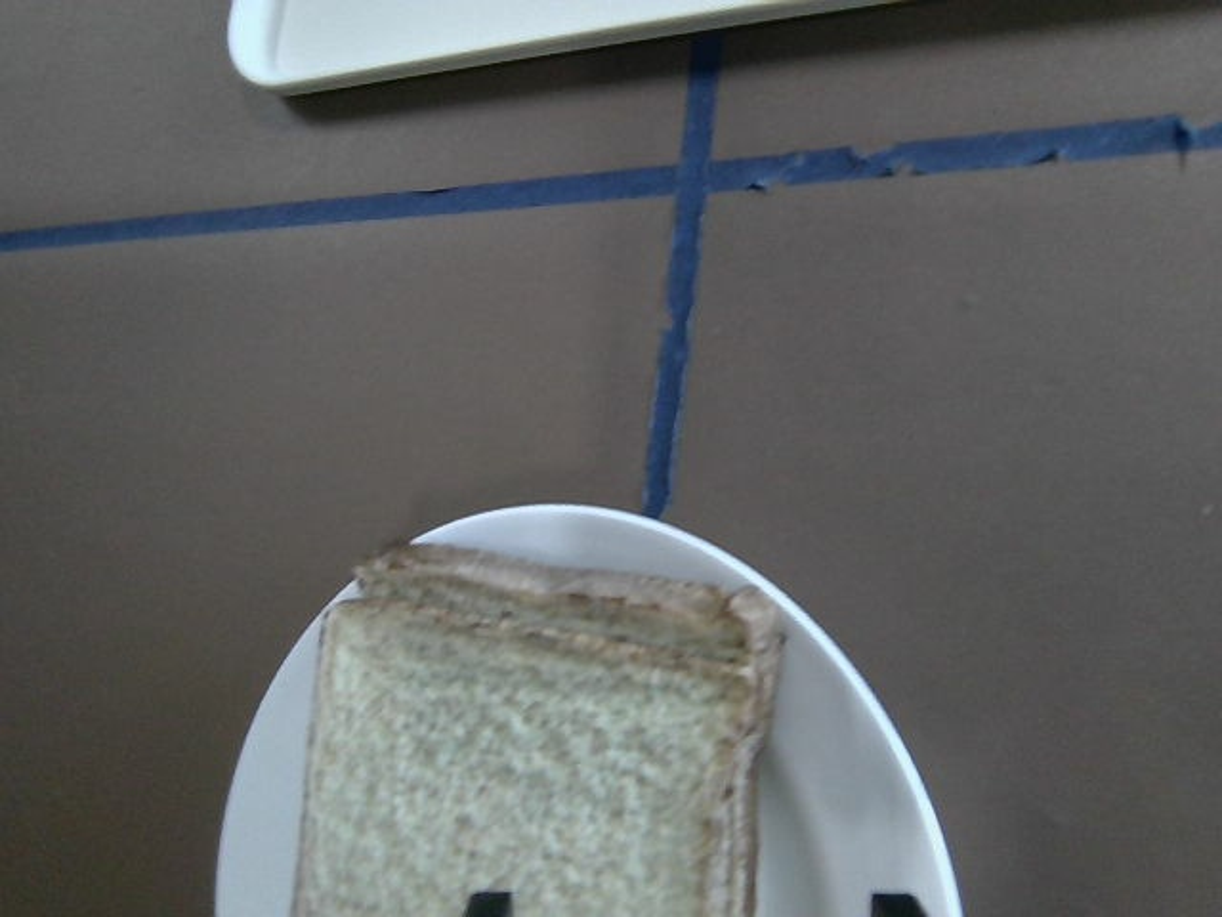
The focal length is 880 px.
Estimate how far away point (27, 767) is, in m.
0.339
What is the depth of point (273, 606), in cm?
30.4
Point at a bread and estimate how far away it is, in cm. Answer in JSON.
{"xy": [541, 734], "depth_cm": 19.5}
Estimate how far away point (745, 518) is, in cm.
24.4
